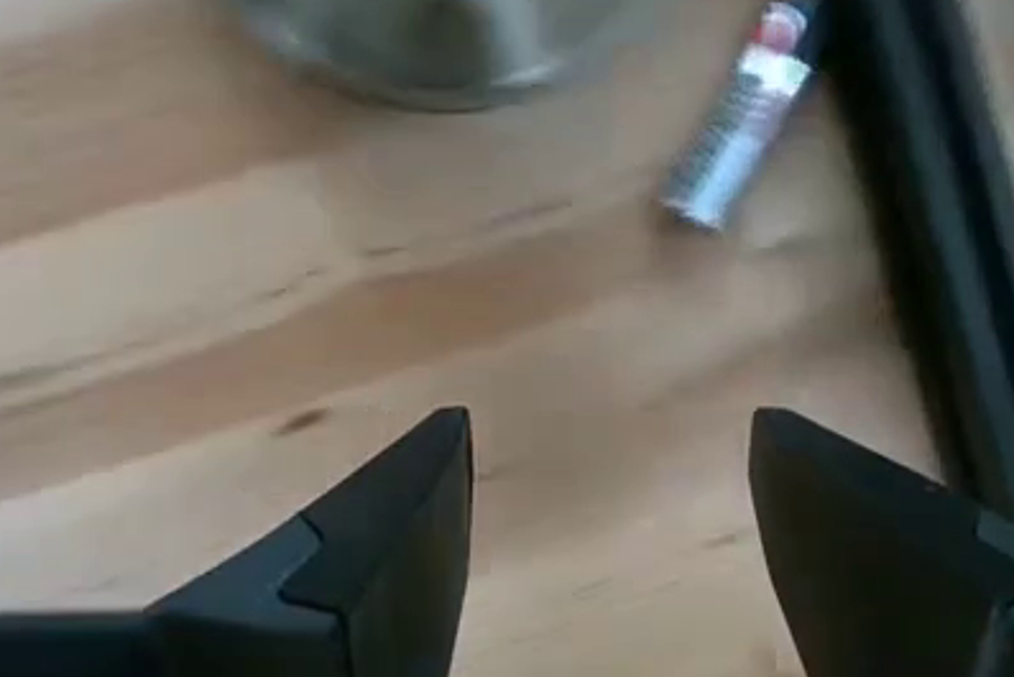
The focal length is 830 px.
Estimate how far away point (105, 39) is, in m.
0.158
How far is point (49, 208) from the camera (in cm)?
15.8
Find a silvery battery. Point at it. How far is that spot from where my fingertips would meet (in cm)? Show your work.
Where the fingertips would meet: pixel (628, 442), depth ~ 10.9 cm
Silvery battery: pixel (772, 72), depth ~ 16.6 cm
Ahead = object depth - fingertip depth = 16.6 - 10.9 = 5.7 cm
Right of the fingertips ~ 3.4 cm
Down from the fingertips ~ -6.4 cm
Total distance = sqrt(ahead**2 + right**2 + down**2) = sqrt(5.7**2 + 3.4**2 + (-6.4)**2) = 9.2 cm
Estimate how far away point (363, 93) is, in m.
0.159
